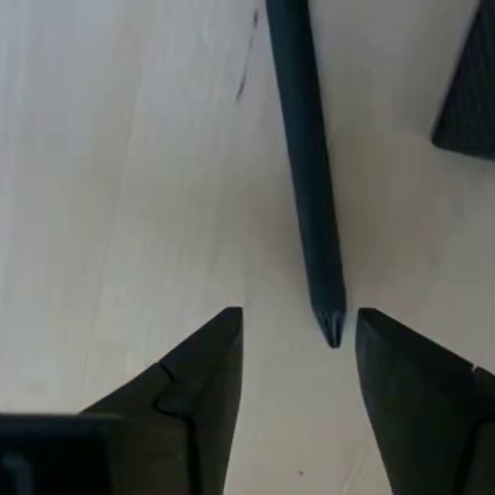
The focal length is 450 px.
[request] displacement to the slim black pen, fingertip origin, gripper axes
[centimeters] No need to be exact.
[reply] right: 0 / up: 4 / forward: 2
